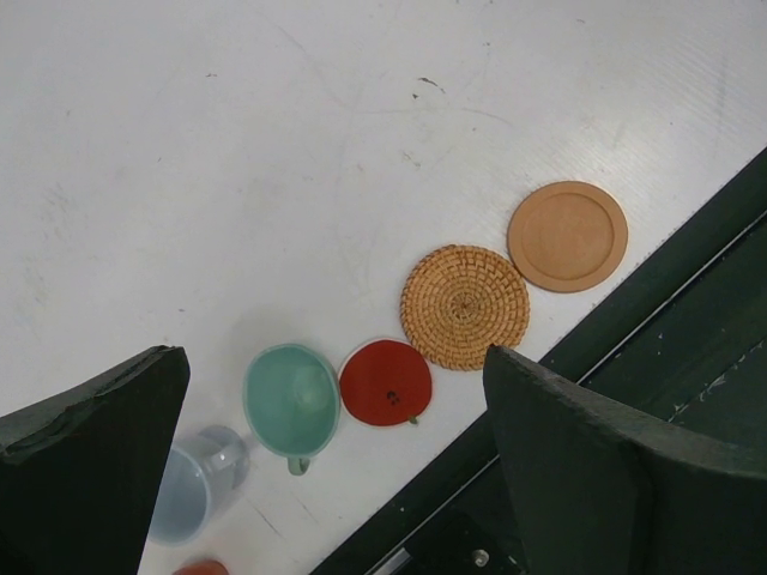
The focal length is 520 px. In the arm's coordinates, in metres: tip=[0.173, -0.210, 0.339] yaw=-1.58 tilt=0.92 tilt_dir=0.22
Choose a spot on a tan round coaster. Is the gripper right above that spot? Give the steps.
Tan round coaster: at (465, 308)
Spot straight below the gripper: (443, 319)
Error right in the picture ≈ 0.018 m
Error up in the picture ≈ 0.009 m
Picture right, in the arm's axes = (cos(yaw), sin(yaw)) = (cos(-1.58), sin(-1.58)) = (-0.009, -1.000)
Picture up, in the arm's axes = (-sin(yaw), cos(yaw)) = (1.000, -0.009)
Move = error right × picture right + error up × picture up = 0.018 × (-0.009, -1.000) + 0.009 × (1.000, -0.009) = (0.009, -0.018) m
Target = tip + move = (0.173, -0.210) + (0.009, -0.018) = (0.182, -0.228) m
Length of the move = √(0.009² + (-0.018)²) = 0.02012 m
Lined up (within 0.02 m)? 0.02012 ≥ 0.02, so no
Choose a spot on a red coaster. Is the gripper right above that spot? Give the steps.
Red coaster: at (384, 374)
Spot straight below the gripper: (443, 319)
Error right in the picture ≈ -0.054 m
Error up in the picture ≈ -0.050 m
Picture right, in the arm's axes = (cos(yaw), sin(yaw)) = (cos(-1.58), sin(-1.58)) = (-0.009, -1.000)
Picture up, in the arm's axes = (-sin(yaw), cos(yaw)) = (1.000, -0.009)
Move = error right × picture right + error up × picture up = -0.054 × (-0.009, -1.000) + (-0.050) × (1.000, -0.009) = (-0.050, 0.054) m
Target = tip + move = (0.173, -0.210) + (-0.050, 0.054) = (0.123, -0.156) m
Length of the move = √((-0.050)² + 0.054²) = 0.074 m
Lined up (within 0.02 m)? 0.074 ≥ 0.02, so no
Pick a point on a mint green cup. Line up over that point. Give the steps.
Mint green cup: at (293, 392)
Spot straight below the gripper: (443, 319)
Error right in the picture ≈ -0.138 m
Error up in the picture ≈ -0.070 m
Picture right, in the arm's axes = (cos(yaw), sin(yaw)) = (cos(-1.58), sin(-1.58)) = (-0.009, -1.000)
Picture up, in the arm's axes = (-sin(yaw), cos(yaw)) = (1.000, -0.009)
Move = error right × picture right + error up × picture up = -0.138 × (-0.009, -1.000) + (-0.070) × (1.000, -0.009) = (-0.069, 0.139) m
Target = tip + move = (0.173, -0.210) + (-0.069, 0.139) = (0.104, -0.071) m
Length of the move = √((-0.069)² + 0.139²) = 0.155 m
Lined up to begin with (within 0.02 m)? 0.155 ≥ 0.02, so no
